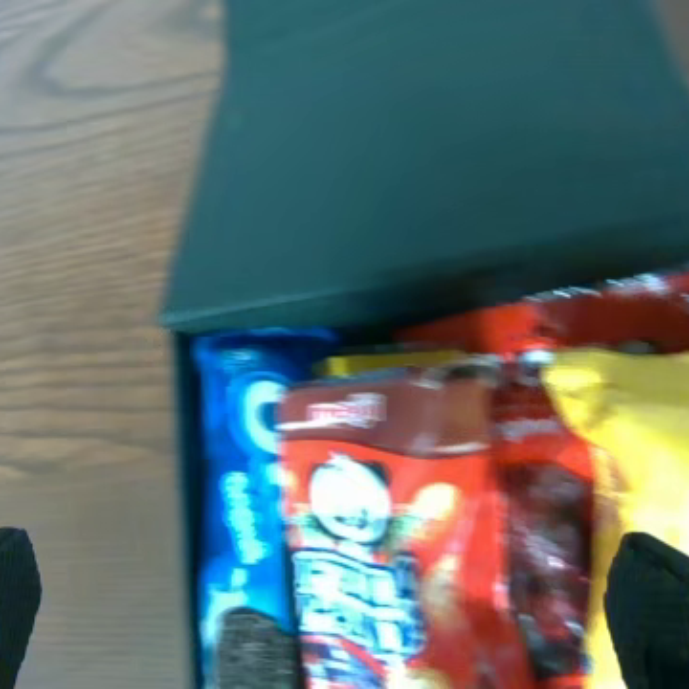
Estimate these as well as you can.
> does the tool need to go right to center on the yellow packet at <670, 414>
(Y/N)
Y.
> What left-right shift would put the TCP in line with the blue Oreo pack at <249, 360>?
Left by 1.0 inches.
> Ignoring left-right and up-down, how far ahead of the fingers along the approach axis is the yellow packet at <670, 414>?
2.8 inches.
> Along the approach axis only, how far from the fingertips to the blue Oreo pack?
5.5 inches.
